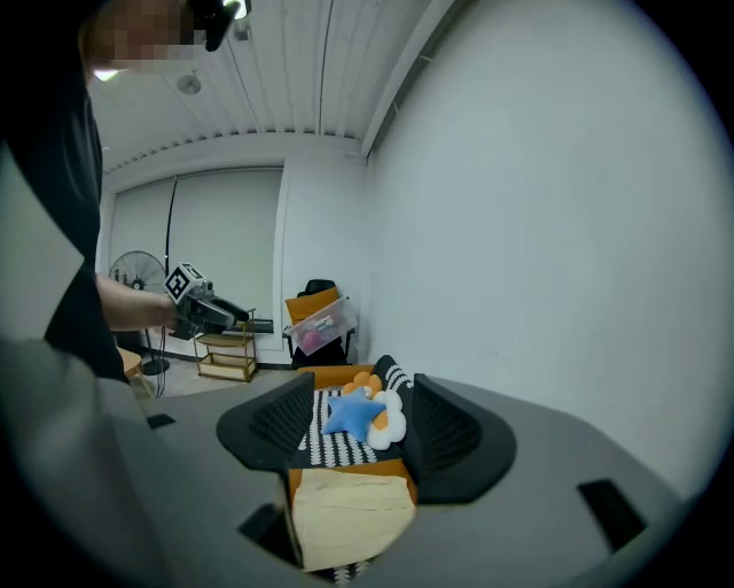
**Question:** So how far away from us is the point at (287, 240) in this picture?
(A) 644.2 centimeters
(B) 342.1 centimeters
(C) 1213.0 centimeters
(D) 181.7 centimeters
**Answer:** (D) 181.7 centimeters

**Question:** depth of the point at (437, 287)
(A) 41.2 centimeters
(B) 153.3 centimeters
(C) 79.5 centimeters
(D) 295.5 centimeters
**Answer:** (C) 79.5 centimeters

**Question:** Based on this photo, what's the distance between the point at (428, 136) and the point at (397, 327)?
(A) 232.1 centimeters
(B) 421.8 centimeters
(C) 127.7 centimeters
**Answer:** (C) 127.7 centimeters

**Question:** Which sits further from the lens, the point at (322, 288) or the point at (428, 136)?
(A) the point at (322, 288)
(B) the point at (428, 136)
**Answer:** (A) the point at (322, 288)

